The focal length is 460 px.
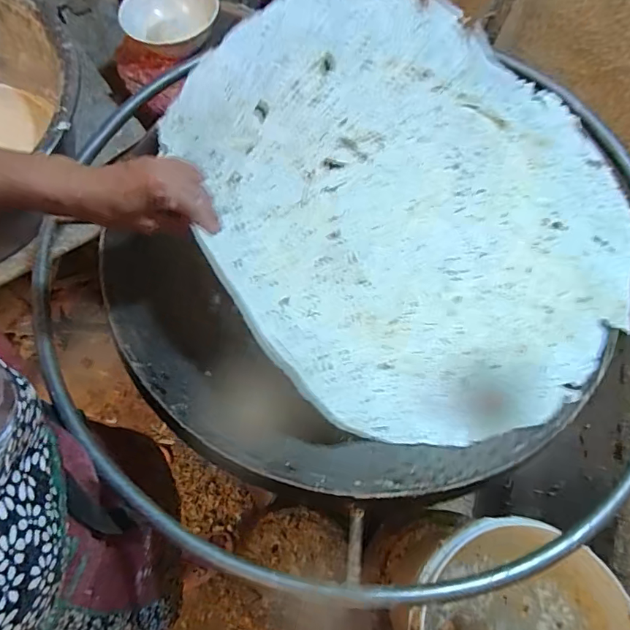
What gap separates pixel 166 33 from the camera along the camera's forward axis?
92.1 cm

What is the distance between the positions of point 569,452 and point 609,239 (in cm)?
50.2

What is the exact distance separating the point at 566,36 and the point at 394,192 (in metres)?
0.471

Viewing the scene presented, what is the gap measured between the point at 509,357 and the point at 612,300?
15.6 cm

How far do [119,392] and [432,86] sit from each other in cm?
114.3

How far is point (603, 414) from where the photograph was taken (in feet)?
2.859

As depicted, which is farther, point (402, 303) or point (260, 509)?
point (260, 509)

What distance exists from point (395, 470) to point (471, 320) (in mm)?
196

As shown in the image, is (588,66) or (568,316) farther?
(588,66)

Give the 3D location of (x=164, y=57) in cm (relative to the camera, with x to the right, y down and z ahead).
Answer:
(-28.3, -48.3, 88.5)

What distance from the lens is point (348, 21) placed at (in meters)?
0.656

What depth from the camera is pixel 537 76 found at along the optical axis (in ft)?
2.365

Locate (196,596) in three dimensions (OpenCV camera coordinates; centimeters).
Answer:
(-29.7, 70.8, 112.2)

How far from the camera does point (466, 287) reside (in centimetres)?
55.2

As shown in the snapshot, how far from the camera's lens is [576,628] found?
63.1 cm

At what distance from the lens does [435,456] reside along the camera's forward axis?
1.535 feet

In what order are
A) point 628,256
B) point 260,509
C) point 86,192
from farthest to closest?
point 260,509
point 628,256
point 86,192

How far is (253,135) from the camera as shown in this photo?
600 millimetres

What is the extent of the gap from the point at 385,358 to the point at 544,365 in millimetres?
181

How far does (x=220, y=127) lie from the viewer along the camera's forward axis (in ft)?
1.926

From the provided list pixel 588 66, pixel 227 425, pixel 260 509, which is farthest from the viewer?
pixel 260 509

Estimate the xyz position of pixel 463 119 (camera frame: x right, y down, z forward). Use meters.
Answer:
(0.213, -0.279, 0.670)

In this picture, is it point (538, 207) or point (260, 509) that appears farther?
point (260, 509)
